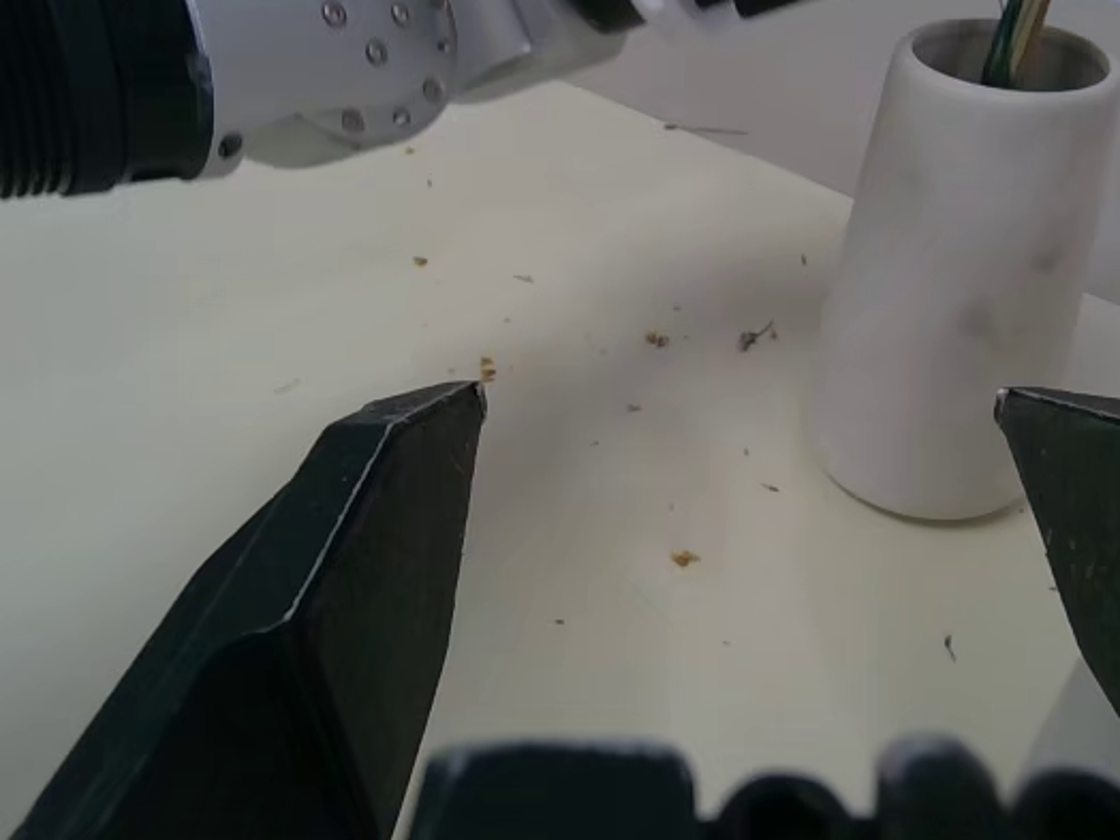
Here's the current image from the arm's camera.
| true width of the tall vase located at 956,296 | 6.7 centimetres |
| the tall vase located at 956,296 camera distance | 22.0 centimetres |
